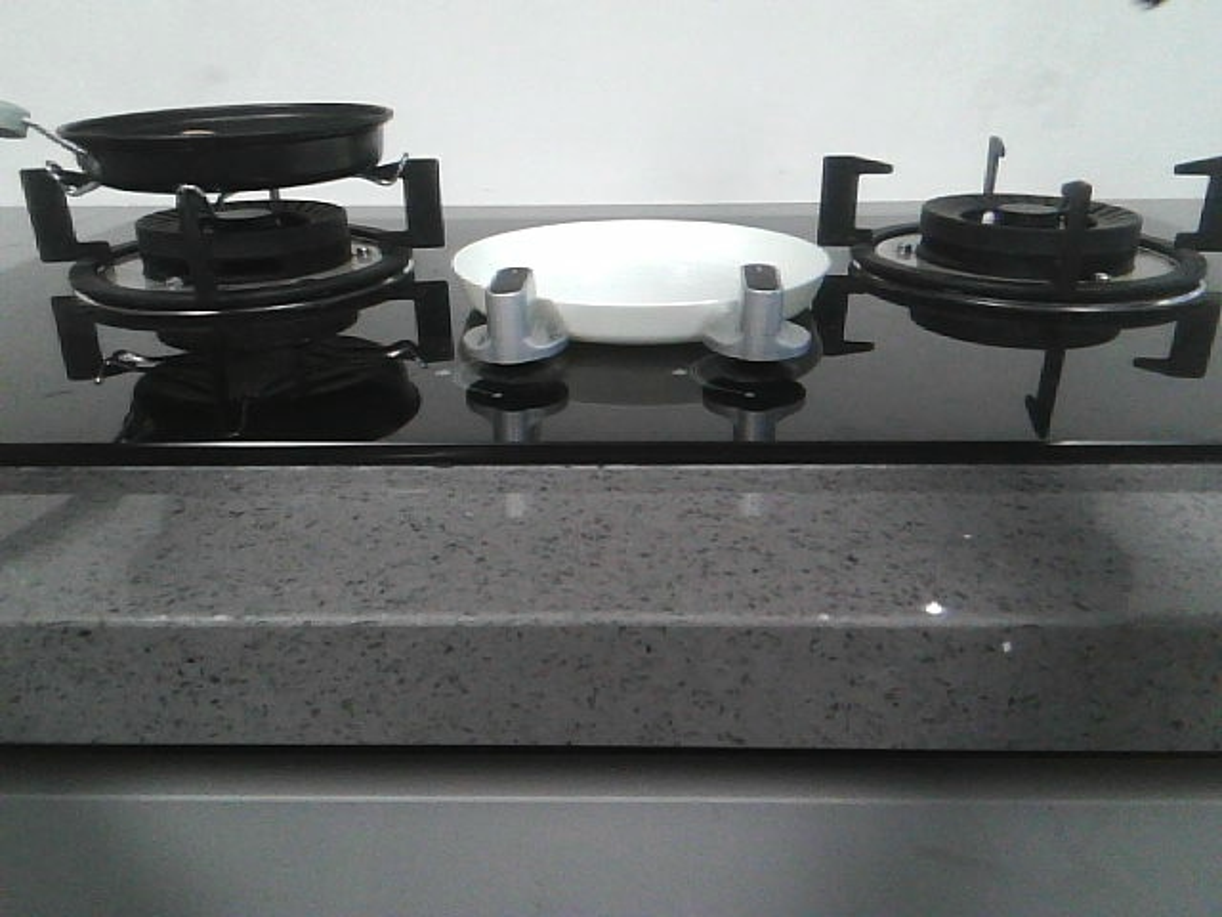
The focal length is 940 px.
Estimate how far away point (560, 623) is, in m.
0.23
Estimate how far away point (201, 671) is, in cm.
24.0
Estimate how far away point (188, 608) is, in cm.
23.6
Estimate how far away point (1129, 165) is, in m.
0.77
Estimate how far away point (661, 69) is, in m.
0.75
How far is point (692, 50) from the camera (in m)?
0.74
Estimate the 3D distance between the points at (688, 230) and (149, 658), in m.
0.39
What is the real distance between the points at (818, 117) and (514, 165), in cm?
25.0
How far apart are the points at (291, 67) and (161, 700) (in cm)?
65.3
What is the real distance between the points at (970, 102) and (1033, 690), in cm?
64.7
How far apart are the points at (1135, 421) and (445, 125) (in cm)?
65.9
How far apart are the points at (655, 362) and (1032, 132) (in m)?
0.53
